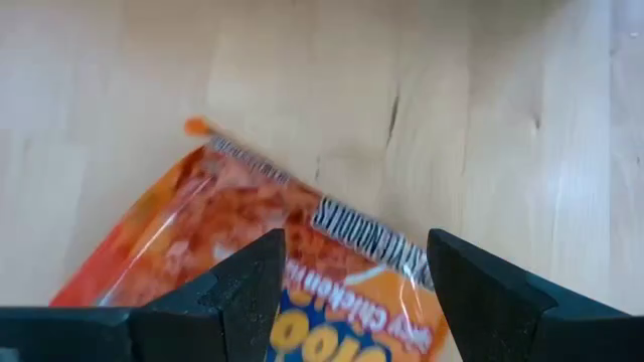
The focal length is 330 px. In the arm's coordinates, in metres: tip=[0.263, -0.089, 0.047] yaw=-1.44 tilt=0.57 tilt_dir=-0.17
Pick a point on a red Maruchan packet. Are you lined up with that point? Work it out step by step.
Red Maruchan packet: pixel (358, 306)
Where the gripper would land: (339, 242)
Offset right in the picture: about 0.008 m
Offset up in the picture: about -0.025 m
Picture right, in the arm's axes = (cos(yaw), sin(yaw)) = (cos(-1.44), sin(-1.44)) = (0.130, -0.991)
Picture up, in the arm's axes = (-sin(yaw), cos(yaw)) = (0.991, 0.130)
Move = offset right * picture right + offset up * picture up = 0.008 * (0.130, -0.991) + (-0.025) * (0.991, 0.130) = (-0.024, -0.011) m
Goal = tip + move = (0.263, -0.089) + (-0.024, -0.011) = (0.239, -0.100) m
Distance to move = sqrt((-0.024)^2 + (-0.011)^2) = 0.026 m
Lined up (within 0.02 m)? 0.026 >= 0.02, so no
